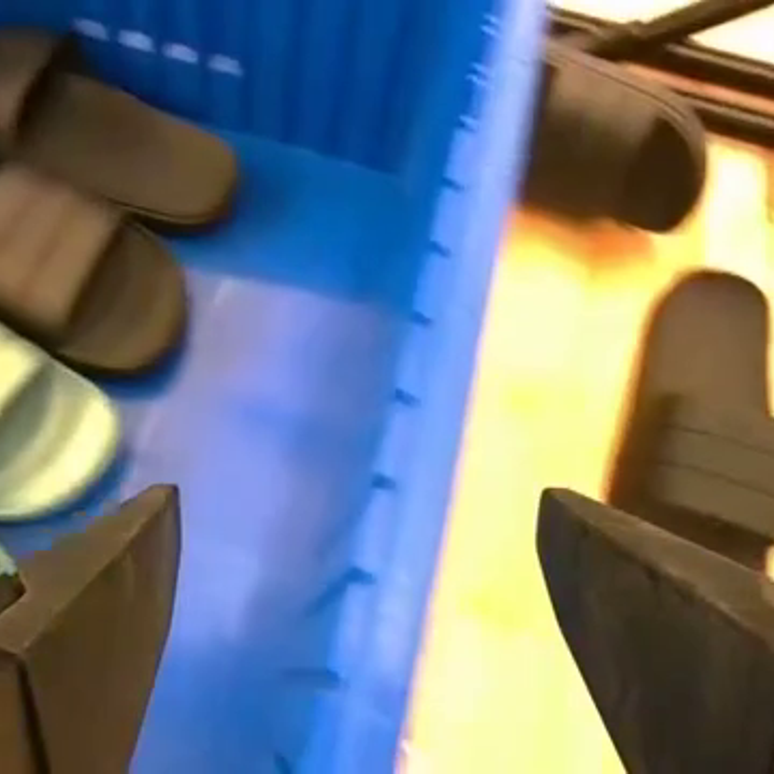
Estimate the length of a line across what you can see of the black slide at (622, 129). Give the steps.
True size ≈ 9.2 cm
Endpoints: (609, 216), (632, 73)
Size in the image = √((632 - 609)² + (216 - 73)²) = 145 px
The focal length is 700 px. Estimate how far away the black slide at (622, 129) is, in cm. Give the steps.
Distance from the camera = focal length × true size / size in the image = 700 × 9.2 / 145 = 44.4 cm
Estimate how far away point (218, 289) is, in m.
0.46
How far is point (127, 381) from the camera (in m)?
0.43
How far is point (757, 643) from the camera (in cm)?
6.2
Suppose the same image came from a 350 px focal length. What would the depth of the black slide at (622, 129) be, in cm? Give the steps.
Distance from the camera = focal length × true size / size in the image = 350 × 9.2 / 145 = 22.2 cm
